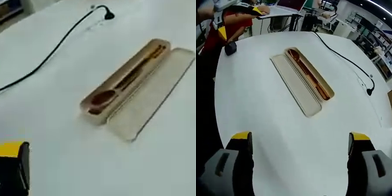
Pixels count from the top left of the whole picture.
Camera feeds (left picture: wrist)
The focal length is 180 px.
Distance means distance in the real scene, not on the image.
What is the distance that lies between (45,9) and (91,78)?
2.578ft

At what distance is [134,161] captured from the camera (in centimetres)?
24.6

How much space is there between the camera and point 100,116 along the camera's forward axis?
0.300 meters

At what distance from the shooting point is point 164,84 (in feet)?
1.060

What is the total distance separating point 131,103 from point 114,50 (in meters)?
0.183

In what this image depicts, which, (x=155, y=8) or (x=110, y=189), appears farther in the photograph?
(x=155, y=8)

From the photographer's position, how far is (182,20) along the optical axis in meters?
0.469

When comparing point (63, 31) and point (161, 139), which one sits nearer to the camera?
point (161, 139)

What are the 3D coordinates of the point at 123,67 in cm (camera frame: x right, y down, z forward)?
(5.1, -6.2, 36.2)

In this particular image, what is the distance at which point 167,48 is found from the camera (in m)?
0.374

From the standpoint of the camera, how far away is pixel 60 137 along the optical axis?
31.2cm

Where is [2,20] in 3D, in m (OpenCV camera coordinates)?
(-2.588, -1.793, 3.993)

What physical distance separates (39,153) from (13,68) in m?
0.343

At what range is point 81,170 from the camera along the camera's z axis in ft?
0.851

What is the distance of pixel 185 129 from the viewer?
251 mm

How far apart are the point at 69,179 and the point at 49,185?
0.035 m

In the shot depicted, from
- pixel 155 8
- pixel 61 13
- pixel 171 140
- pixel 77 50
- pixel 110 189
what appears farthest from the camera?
pixel 61 13

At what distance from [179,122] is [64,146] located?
186mm

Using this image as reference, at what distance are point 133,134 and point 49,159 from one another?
0.144m

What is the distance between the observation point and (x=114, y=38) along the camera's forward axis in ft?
1.614

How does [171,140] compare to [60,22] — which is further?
[60,22]

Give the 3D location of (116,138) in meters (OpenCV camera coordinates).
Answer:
(0.027, 0.063, 0.280)

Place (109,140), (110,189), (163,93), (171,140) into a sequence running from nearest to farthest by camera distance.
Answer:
(110,189), (171,140), (109,140), (163,93)
